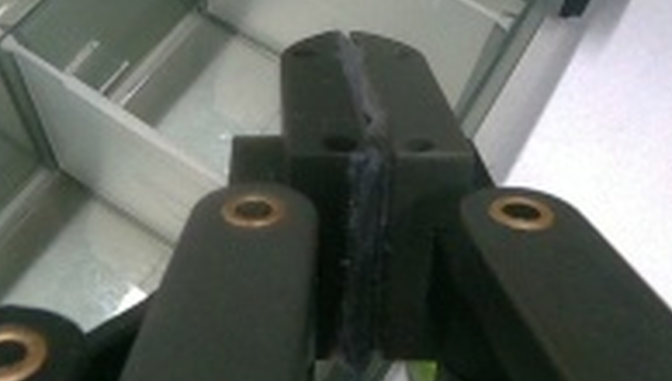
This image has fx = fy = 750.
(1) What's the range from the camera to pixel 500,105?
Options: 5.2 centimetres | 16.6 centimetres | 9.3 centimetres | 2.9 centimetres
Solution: 16.6 centimetres
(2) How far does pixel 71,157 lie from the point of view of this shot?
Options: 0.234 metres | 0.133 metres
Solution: 0.133 metres
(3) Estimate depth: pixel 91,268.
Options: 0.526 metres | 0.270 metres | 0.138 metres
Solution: 0.138 metres
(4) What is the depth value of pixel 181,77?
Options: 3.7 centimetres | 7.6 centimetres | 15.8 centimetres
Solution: 15.8 centimetres
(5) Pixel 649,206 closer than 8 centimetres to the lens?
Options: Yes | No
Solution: No
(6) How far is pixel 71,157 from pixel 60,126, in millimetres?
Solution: 12 millimetres
